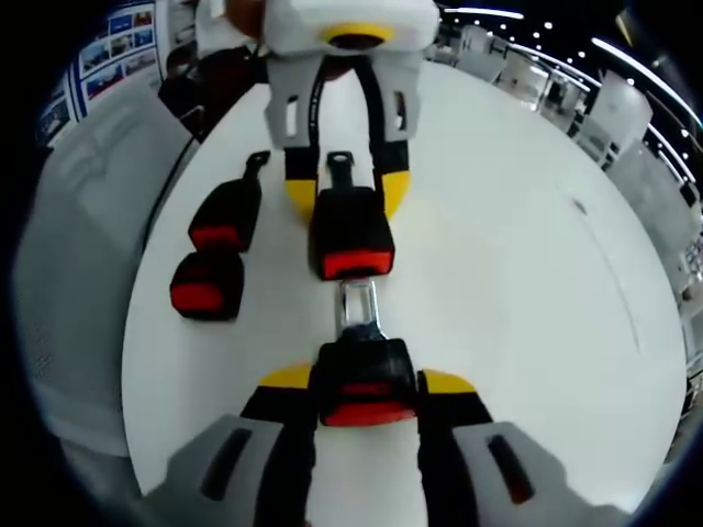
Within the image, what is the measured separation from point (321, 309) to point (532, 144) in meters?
0.56

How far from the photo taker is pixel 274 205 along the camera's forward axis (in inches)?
7.78

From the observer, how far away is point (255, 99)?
401mm

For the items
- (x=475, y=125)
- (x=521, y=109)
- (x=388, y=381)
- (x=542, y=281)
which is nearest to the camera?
(x=388, y=381)

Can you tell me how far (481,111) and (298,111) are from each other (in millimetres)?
559

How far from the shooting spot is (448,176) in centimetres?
23.6

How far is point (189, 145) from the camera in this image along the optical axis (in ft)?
0.87

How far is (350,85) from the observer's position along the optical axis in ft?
1.47

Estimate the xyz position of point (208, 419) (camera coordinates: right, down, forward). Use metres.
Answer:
(-0.097, 0.097, 0.102)

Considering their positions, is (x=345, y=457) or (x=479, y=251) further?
(x=479, y=251)

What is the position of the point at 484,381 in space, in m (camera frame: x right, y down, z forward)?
(0.084, 0.074, 0.125)

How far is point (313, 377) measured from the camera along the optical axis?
0.10 m

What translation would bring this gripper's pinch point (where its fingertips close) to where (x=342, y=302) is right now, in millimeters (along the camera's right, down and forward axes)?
(-15, -41, 22)

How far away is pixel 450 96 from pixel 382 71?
1.869ft

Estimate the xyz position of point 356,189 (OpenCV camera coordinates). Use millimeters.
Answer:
(-2, -63, 174)

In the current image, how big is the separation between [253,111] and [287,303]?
1.389 ft

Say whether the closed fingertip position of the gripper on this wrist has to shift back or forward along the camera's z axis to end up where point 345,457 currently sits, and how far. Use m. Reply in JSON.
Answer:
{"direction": "back", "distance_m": 0.025}

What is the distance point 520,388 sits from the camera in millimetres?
120

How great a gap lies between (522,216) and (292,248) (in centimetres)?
24.3

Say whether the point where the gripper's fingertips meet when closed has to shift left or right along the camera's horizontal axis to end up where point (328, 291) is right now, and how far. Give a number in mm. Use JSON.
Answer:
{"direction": "left", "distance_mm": 24}

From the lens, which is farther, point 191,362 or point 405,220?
point 405,220

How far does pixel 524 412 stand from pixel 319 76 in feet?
0.86

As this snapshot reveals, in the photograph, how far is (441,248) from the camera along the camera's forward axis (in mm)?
179

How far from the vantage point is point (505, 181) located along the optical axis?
0.805 feet

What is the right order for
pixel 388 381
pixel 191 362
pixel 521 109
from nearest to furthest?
pixel 388 381 < pixel 191 362 < pixel 521 109

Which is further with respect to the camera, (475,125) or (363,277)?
(475,125)

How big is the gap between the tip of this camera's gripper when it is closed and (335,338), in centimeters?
3.0
